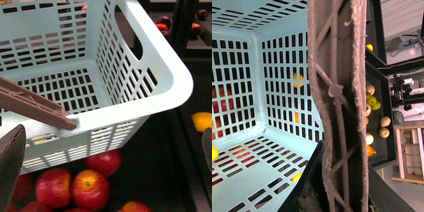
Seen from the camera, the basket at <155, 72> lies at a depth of 240 mm.
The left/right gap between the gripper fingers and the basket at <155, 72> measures 58 mm to the right.
